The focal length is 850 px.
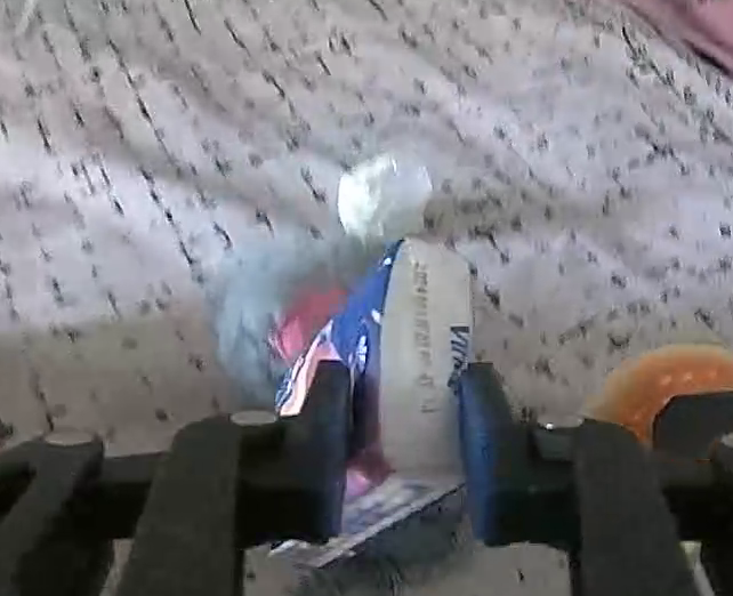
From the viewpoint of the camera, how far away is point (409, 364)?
5.75 inches

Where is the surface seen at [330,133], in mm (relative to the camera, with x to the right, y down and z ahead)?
(-22, -98, 504)

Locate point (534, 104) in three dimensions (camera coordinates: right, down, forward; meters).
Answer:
(0.110, -0.125, 0.539)

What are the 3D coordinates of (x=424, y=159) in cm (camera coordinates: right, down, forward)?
(3.3, -8.1, 49.2)

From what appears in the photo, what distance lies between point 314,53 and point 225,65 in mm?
63

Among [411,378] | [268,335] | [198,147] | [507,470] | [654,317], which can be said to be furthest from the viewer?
[198,147]

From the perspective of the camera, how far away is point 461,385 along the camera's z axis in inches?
5.44

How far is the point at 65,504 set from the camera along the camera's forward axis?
8.5 centimetres

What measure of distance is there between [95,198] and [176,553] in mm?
388

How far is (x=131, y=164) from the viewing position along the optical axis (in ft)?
1.488

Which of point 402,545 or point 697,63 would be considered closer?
point 402,545

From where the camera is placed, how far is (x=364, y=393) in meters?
0.146

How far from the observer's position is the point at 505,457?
0.106 meters

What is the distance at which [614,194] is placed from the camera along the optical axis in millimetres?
490

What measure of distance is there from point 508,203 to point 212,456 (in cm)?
39.0

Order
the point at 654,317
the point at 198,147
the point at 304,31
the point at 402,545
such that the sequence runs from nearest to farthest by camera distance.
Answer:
the point at 402,545 < the point at 654,317 < the point at 198,147 < the point at 304,31

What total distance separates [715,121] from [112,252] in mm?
404

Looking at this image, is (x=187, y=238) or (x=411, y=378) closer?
(x=411, y=378)

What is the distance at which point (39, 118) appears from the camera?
47.7cm

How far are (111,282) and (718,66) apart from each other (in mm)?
505

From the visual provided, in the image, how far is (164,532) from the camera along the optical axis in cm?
7.8

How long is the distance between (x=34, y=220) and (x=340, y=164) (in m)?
0.173

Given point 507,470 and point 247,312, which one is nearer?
point 507,470
